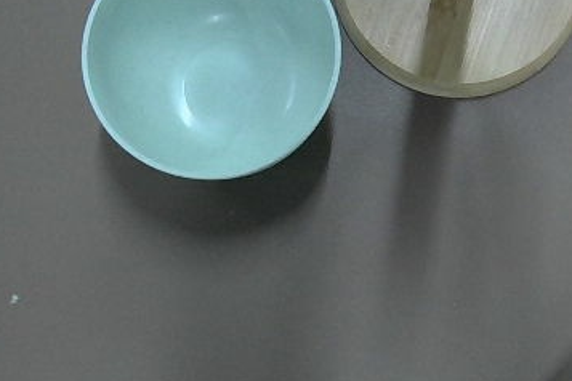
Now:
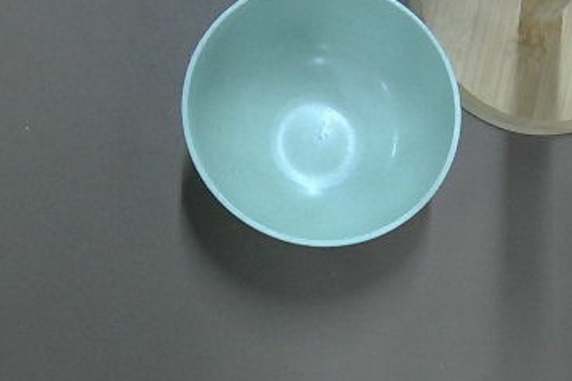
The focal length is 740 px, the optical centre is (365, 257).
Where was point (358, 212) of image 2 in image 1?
[247, 153]
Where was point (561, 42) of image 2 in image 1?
[474, 6]
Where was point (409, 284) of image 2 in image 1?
[301, 228]
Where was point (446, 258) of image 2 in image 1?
[339, 207]
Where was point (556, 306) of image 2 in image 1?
[442, 262]
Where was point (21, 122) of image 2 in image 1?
out of view
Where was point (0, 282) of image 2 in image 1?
out of view
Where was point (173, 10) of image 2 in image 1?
out of view
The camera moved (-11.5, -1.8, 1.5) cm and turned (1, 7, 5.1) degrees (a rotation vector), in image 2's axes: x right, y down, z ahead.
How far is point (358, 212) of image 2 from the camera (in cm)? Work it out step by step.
Match in image 1: (247, 153)
Lens distortion: small
Without the rotation = (247, 153) rotated by (-1, -7, -5.1) degrees = (144, 179)
Shift in x = 144 − 358 = -214 px
Pixels from centre = 144 − 365 = -221 px
Depth = (focal length × move right − pixels from centre × move ahead) / shift = (740 × (-11.5) − (-221) × 1.5) / (-214) = (-8510 − (-331.5)) / (-214) = -8178.5 / (-214) = 38.2 cm
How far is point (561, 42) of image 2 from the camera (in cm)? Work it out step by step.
Match in image 1: (474, 6)
Lens distortion: small
Without the rotation = (474, 6) rotated by (-1, -7, -5.1) degrees = (361, 18)
Shift in x = 361 − 561 = -200 px
Pixels from centre = 361 − 365 = -4 px
Depth = (focal length × move right − pixels from centre × move ahead) / shift = (740 × (-11.5) − (-4) × 1.5) / (-200) = (-8510 − (-6)) / (-200) = -8504 / (-200) = 42.5 cm
